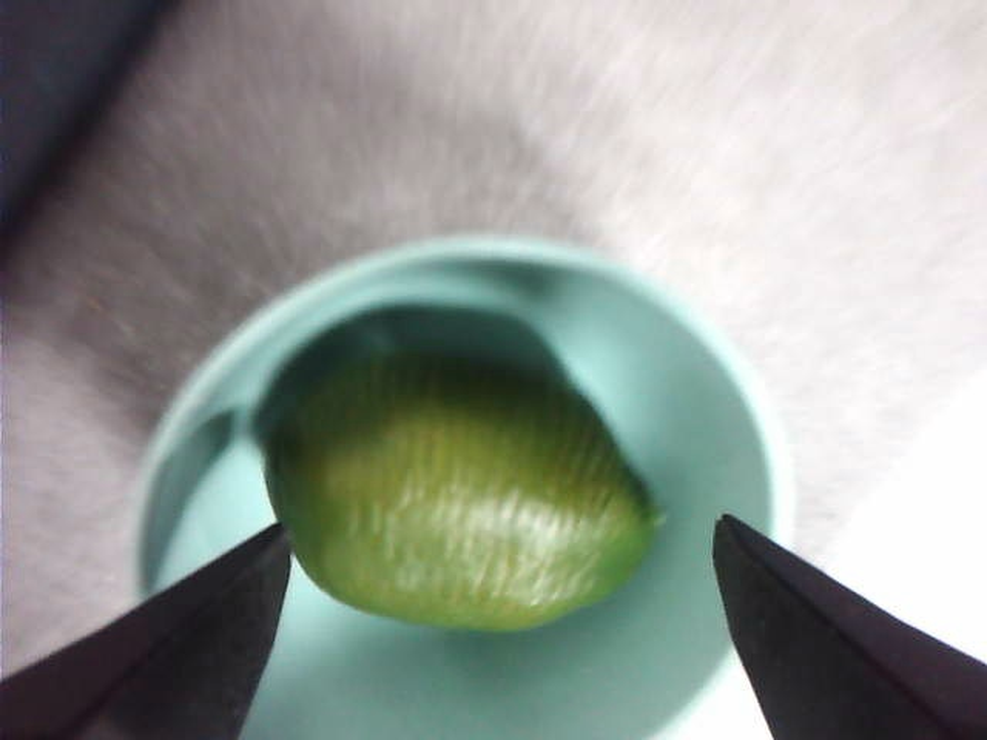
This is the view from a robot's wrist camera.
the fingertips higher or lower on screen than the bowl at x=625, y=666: Higher
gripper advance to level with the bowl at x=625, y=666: 2.2 cm
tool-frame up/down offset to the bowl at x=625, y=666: 4.9 cm down
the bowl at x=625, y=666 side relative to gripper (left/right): Right
